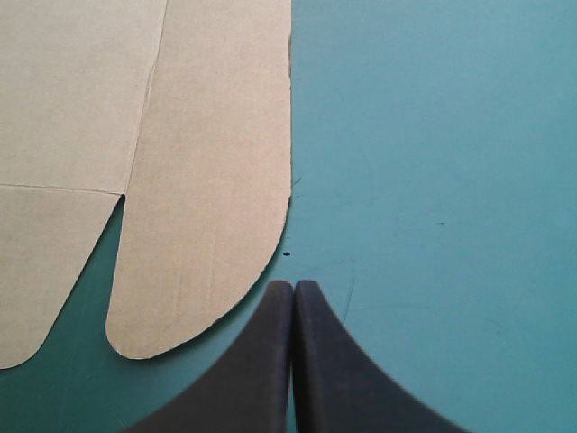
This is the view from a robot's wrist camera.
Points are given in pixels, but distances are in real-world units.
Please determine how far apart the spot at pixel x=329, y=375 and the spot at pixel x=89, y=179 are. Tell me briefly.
approx 210 mm
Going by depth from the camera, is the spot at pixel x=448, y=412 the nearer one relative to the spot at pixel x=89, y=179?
yes
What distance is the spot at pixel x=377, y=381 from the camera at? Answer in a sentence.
It's 74 mm away.
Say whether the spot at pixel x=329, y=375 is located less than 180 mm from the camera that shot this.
yes
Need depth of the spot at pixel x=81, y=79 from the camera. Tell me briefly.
Somewhere near 282 mm.
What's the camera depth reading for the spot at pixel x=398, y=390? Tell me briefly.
72 mm or so.
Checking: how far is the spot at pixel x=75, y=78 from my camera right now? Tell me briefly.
282 mm from the camera.
